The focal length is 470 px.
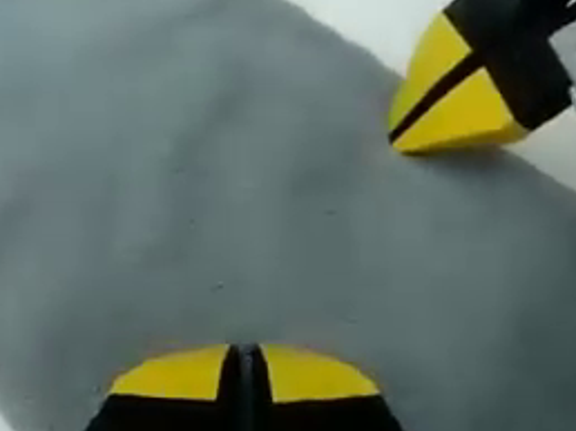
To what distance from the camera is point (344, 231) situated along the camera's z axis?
0.491ft

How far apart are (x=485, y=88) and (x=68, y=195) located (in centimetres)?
13.7

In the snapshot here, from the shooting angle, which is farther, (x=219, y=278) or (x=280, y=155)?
(x=280, y=155)

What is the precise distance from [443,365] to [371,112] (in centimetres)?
9.6

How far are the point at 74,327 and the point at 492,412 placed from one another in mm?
126

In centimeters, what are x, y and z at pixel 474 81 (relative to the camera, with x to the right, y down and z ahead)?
(6.0, -4.0, 13.8)

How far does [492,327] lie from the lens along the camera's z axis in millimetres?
141

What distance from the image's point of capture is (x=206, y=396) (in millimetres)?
89

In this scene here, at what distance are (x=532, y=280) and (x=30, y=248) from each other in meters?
0.167

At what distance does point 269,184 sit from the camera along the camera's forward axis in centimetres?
15.3

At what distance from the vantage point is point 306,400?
0.088m

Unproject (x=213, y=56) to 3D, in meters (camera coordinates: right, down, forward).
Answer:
(-0.029, -0.062, 0.178)

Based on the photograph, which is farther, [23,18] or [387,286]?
[23,18]

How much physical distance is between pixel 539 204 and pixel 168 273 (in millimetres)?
139

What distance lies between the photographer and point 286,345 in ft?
0.427

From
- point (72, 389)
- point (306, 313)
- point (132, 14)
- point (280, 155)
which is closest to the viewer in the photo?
point (72, 389)

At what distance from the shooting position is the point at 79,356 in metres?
0.119

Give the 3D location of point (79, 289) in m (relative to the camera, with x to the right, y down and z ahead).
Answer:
(-0.060, 0.023, 0.128)

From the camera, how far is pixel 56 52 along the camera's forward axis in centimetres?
16.9

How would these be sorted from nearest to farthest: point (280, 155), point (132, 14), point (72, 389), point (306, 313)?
1. point (72, 389)
2. point (306, 313)
3. point (280, 155)
4. point (132, 14)

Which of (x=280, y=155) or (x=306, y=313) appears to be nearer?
(x=306, y=313)

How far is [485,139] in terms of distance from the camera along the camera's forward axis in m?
0.143

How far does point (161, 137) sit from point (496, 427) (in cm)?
14.5
